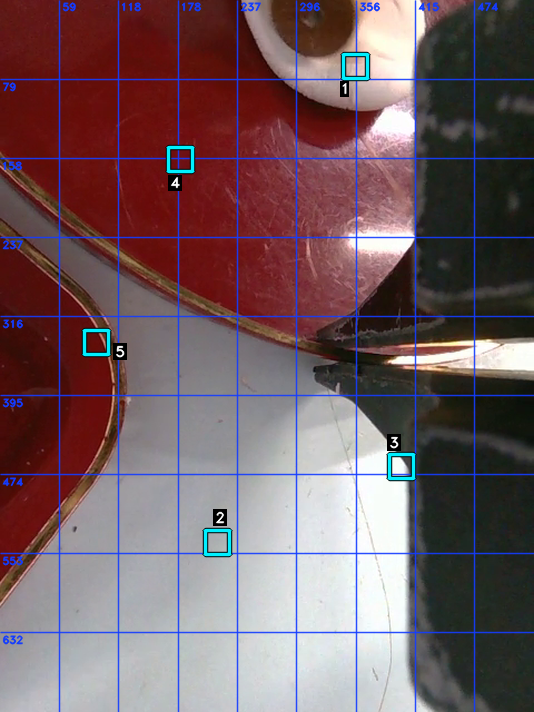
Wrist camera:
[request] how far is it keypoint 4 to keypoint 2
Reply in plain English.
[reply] ~10.9 centimetres
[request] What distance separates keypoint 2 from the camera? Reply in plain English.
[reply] The depth is 12.8 centimetres.
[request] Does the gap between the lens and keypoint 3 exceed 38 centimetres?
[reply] Nope
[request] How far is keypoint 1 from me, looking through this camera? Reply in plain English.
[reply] I'd estimate 16.4 centimetres.
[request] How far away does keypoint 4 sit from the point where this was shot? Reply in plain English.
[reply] I'd say 14.1 centimetres.
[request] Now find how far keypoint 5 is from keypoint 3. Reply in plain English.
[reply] It comes to 11.0 centimetres.
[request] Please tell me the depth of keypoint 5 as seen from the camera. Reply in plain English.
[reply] It's roughly 10.4 centimetres from the lens.
